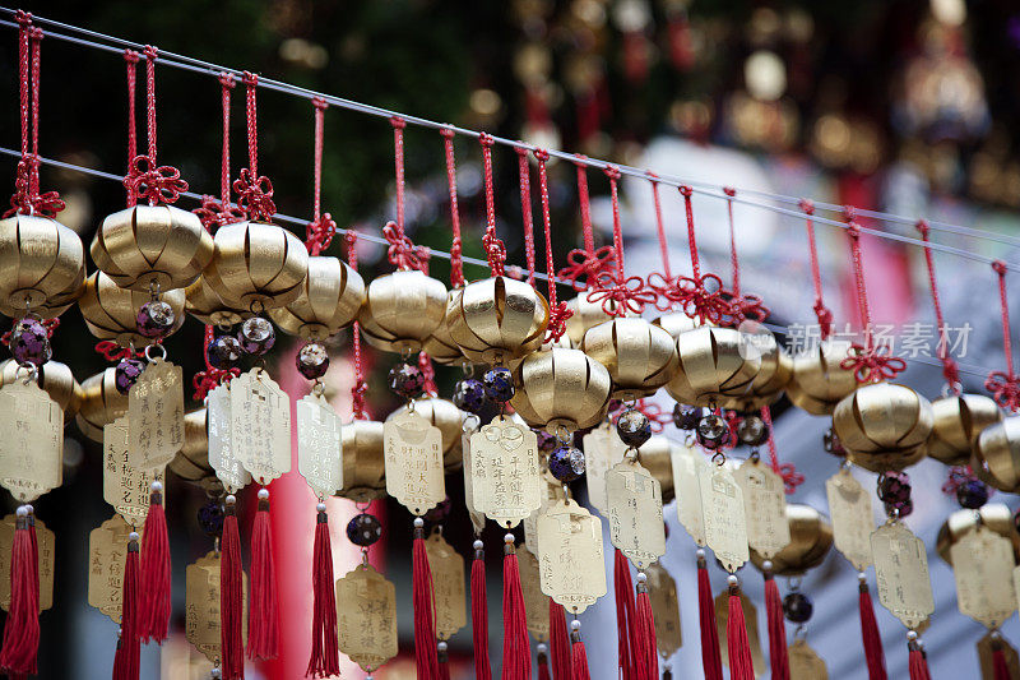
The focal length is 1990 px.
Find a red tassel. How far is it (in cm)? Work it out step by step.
Position in the image: (263, 587)
Edge pixels: (262, 489), (264, 658)
Span in the image = √((264 − 262)² + (658 − 489)²) = 169 px
True span ≈ 6.2 cm
Distance = focal length × true span / span in the image = 1990 × 6.2 / 169 = 73.0 cm
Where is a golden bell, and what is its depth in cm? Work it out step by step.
Position in the image: (152, 248)
Edge pixels: (89, 248), (212, 248)
Span in the image = 212 − 89 = 123 px
True span ≈ 4.4 cm
Distance = focal length × true span / span in the image = 1990 × 4.4 / 123 = 71.2 cm
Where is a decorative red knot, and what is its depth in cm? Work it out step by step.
Position in the image: (154, 181)
Edge pixels: (128, 172), (184, 192)
Span in the image = √((184 − 128)² + (192 − 172)²) = 59 px
True span ≈ 2.2 cm
Distance = focal length × true span / span in the image = 1990 × 2.2 / 59 = 74.2 cm
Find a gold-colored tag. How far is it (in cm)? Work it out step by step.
Position in the image: (571, 555)
Edge pixels: (564, 499), (579, 613)
Span in the image = √((579 − 564)² + (613 − 499)²) = 115 px
True span ≈ 4.3 cm
Distance = focal length × true span / span in the image = 1990 × 4.3 / 115 = 74.4 cm
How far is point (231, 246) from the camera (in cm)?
73.0
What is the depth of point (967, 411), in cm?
86.1
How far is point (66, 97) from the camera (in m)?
0.966
